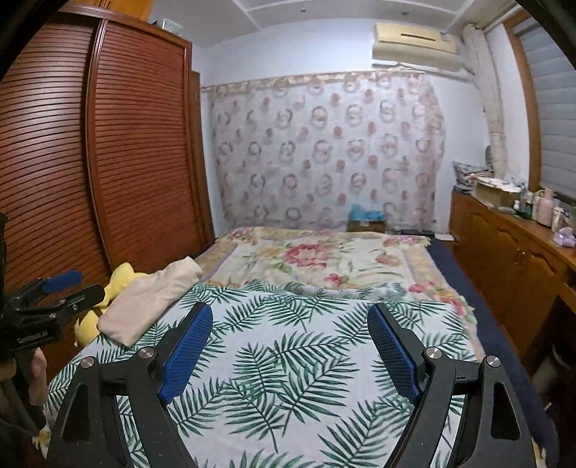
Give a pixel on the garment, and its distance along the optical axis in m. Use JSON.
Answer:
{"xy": [149, 296], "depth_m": 0.327}

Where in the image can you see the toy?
(120, 279)

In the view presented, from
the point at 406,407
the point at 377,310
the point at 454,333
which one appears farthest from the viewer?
the point at 454,333

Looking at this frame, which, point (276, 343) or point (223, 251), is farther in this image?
point (223, 251)

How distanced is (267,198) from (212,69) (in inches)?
58.41

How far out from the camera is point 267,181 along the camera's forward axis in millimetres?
2097

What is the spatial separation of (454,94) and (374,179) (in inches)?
49.21

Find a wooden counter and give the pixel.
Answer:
(517,248)

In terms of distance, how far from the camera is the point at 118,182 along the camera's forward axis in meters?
0.708

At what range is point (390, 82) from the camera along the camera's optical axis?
5.241 feet

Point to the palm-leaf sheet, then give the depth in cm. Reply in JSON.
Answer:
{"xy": [292, 364], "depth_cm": 28.0}

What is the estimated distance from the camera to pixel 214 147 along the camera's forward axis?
6.783 feet

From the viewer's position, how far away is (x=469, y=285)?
2.596ft

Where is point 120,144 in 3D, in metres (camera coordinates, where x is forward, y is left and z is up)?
(0.687, 0.652, 0.357)

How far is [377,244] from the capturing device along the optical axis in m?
1.299

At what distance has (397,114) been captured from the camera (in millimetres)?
1678

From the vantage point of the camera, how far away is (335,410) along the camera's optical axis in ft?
0.679

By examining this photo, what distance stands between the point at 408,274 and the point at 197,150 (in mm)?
1309

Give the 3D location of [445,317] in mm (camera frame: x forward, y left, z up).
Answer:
(315, -271, -141)

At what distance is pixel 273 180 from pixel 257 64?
1.164 m

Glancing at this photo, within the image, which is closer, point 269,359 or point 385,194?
point 269,359
